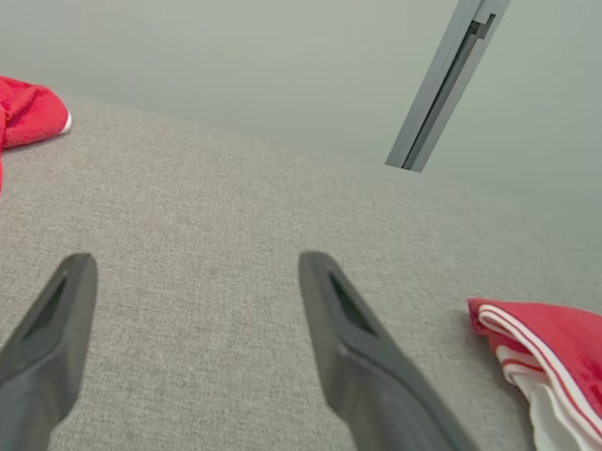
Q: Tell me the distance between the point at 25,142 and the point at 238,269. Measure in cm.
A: About 18.3 centimeters.
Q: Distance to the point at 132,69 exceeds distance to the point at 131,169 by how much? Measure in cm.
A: 38.2 centimeters more distance.
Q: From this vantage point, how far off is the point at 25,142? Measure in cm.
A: Close to 33.0 centimeters.
